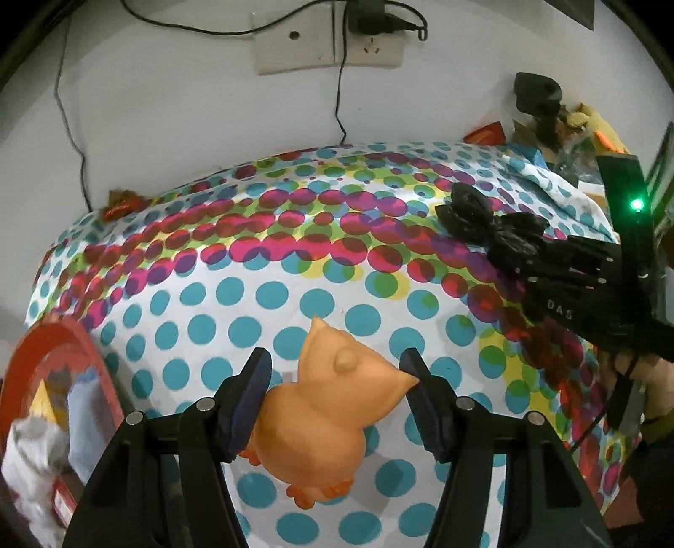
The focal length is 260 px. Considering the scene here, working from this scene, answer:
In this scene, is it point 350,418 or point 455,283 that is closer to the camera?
point 350,418

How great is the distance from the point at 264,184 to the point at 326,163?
77mm

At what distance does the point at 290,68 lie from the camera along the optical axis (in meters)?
0.202

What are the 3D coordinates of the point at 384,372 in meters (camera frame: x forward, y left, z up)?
(0.083, -0.016, -0.029)

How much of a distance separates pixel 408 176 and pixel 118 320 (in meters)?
0.332

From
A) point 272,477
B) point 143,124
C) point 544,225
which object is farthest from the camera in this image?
point 143,124

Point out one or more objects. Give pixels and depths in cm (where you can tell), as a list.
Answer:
- dotted cloth (253, 261): 20.2 cm
- orange owl (333, 405): 8.1 cm
- red tray (63, 337)

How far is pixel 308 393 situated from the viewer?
0.282ft

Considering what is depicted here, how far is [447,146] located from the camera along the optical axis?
0.317m

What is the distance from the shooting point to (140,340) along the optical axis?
0.161m

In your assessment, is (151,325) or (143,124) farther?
(143,124)

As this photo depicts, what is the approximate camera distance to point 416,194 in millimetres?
249

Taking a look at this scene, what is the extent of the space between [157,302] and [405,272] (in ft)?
0.677

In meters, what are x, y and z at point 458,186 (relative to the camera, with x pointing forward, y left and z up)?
(0.193, -0.104, 0.085)

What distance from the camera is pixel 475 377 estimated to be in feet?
0.478

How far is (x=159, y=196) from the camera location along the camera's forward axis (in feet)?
0.878

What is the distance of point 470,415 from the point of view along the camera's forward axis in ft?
0.206

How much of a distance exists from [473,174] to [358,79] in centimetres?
18.6
